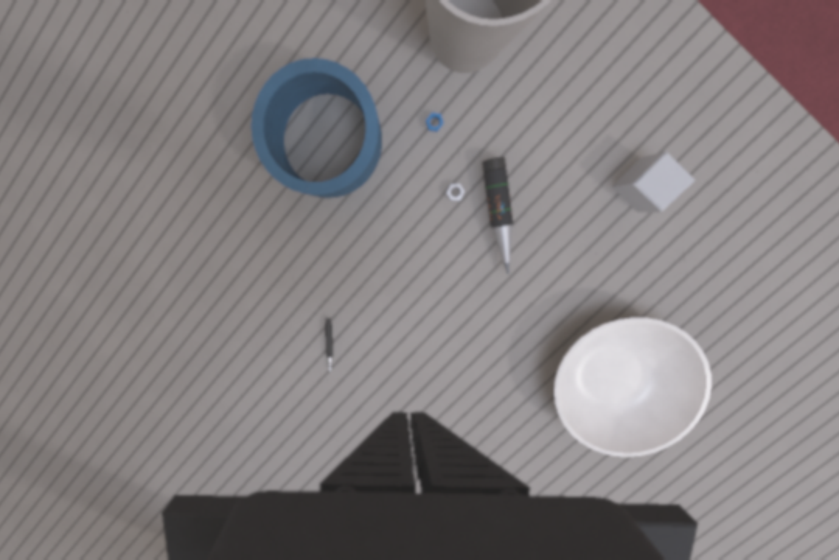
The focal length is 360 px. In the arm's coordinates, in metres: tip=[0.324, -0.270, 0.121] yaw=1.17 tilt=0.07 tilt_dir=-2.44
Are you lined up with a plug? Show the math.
Plug: at (328, 343)
Going straight down, the gripper lands at: (405, 295)
Offset right in the picture ~ -0.070 m
Offset up in the picture ~ -0.044 m
Picture right, in the arm's axes = (cos(yaw), sin(yaw)) = (cos(1.17), sin(1.17)) = (0.390, 0.921)
Picture up, in the arm's axes = (-sin(yaw), cos(yaw)) = (-0.921, 0.390)
Move = offset right * picture right + offset up * picture up = -0.070 * (0.390, 0.921) + (-0.044) * (-0.921, 0.390) = (0.013, -0.082) m
New position = tip + move = (0.324, -0.270) + (0.013, -0.082) = (0.337, -0.352) m
Distance to move = sqrt(0.013**2 + (-0.082)**2) = 0.083 m
Lined up (within 0.02 m)? 0.083 >= 0.02, so no
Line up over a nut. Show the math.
Nut: at (451, 196)
Going straight down, the gripper lands at: (405, 295)
Offset right in the picture ~ 0.037 m
Offset up in the picture ~ 0.087 m
Picture right, in the arm's axes = (cos(yaw), sin(yaw)) = (cos(1.17), sin(1.17)) = (0.390, 0.921)
Picture up, in the arm's axes = (-sin(yaw), cos(yaw)) = (-0.921, 0.390)
Move = offset right * picture right + offset up * picture up = 0.037 * (0.390, 0.921) + 0.087 * (-0.921, 0.390) = (-0.066, 0.068) m
New position = tip + move = (0.324, -0.270) + (-0.066, 0.068) = (0.258, -0.202) m
Distance to move = sqrt((-0.066)**2 + 0.068**2) = 0.095 m
Lined up before moving (within 0.02 m)? 0.095 >= 0.02, so no
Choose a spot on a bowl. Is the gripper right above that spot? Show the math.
Bowl: at (633, 386)
Going straight down, the gripper lands at: (405, 295)
Offset right in the picture ~ 0.202 m
Offset up in the picture ~ -0.077 m
Picture right, in the arm's axes = (cos(yaw), sin(yaw)) = (cos(1.17), sin(1.17)) = (0.390, 0.921)
Picture up, in the arm's axes = (-sin(yaw), cos(yaw)) = (-0.921, 0.390)
Move = offset right * picture right + offset up * picture up = 0.202 * (0.390, 0.921) + (-0.077) * (-0.921, 0.390) = (0.150, 0.156) m
New position = tip + move = (0.324, -0.270) + (0.150, 0.156) = (0.474, -0.114) m
Distance to move = sqrt(0.150**2 + 0.156**2) = 0.216 m
Lined up (within 0.02 m)? 0.216 >= 0.02, so no
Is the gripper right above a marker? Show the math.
Marker: at (499, 204)
Going straight down, the gripper lands at: (405, 295)
Offset right in the picture ~ 0.074 m
Offset up in the picture ~ 0.080 m
Picture right, in the arm's axes = (cos(yaw), sin(yaw)) = (cos(1.17), sin(1.17)) = (0.390, 0.921)
Picture up, in the arm's axes = (-sin(yaw), cos(yaw)) = (-0.921, 0.390)
Move = offset right * picture right + offset up * picture up = 0.074 * (0.390, 0.921) + 0.080 * (-0.921, 0.390) = (-0.045, 0.099) m
New position = tip + move = (0.324, -0.270) + (-0.045, 0.099) = (0.279, -0.171) m
Distance to move = sqrt((-0.045)**2 + 0.099**2) = 0.109 m
Lined up (within 0.02 m)? 0.109 >= 0.02, so no
